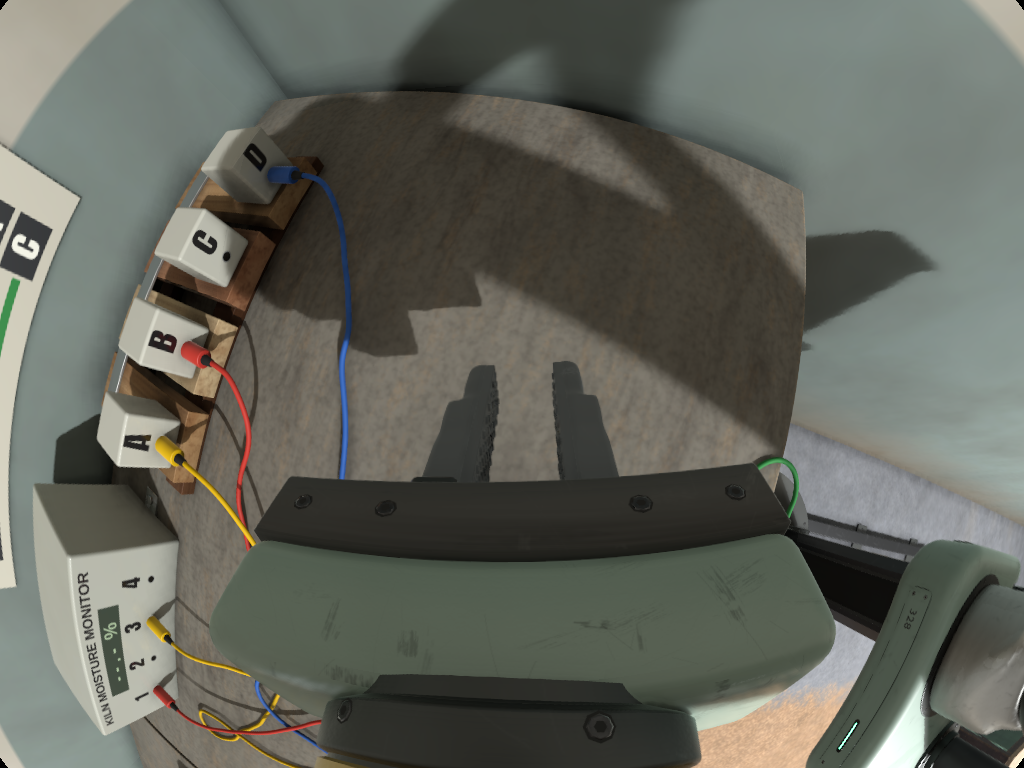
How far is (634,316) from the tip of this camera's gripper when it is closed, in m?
0.12

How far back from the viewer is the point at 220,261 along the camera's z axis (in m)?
0.22

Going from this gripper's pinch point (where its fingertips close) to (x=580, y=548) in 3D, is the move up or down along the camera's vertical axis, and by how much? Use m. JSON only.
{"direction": "down", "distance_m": 0.028}

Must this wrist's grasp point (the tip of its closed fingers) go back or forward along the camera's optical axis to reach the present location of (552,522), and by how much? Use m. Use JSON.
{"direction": "back", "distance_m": 0.098}

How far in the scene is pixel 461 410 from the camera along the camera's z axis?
0.417 ft

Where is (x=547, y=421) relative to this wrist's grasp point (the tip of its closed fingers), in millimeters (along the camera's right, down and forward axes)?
(17, 24, 73)

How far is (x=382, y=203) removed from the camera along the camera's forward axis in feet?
0.91

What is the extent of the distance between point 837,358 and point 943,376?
23.4 cm

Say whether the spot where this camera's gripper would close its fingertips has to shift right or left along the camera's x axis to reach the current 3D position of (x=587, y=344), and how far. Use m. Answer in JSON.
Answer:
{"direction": "right", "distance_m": 0.043}

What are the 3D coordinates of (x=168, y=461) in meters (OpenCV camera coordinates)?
(-0.248, 0.056, 0.193)

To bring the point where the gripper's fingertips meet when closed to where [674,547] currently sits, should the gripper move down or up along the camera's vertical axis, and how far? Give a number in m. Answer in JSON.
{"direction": "down", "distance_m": 0.029}

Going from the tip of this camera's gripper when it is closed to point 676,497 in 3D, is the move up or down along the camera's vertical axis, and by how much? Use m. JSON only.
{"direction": "down", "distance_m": 0.022}

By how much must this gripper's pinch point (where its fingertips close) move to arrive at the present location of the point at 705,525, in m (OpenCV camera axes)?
(0.030, 0.026, -0.103)

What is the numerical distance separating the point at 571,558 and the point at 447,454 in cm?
5.5

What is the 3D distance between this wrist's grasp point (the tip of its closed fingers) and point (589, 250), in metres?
0.14

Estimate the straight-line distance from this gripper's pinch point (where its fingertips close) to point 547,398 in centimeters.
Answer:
7.8

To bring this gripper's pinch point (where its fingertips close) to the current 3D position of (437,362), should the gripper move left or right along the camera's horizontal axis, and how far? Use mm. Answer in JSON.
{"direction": "left", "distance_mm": 55}

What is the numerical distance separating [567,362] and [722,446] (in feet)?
0.47

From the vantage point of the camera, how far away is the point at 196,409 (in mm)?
236

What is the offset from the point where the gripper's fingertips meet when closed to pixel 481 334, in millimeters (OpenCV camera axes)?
(-26, -33, 87)
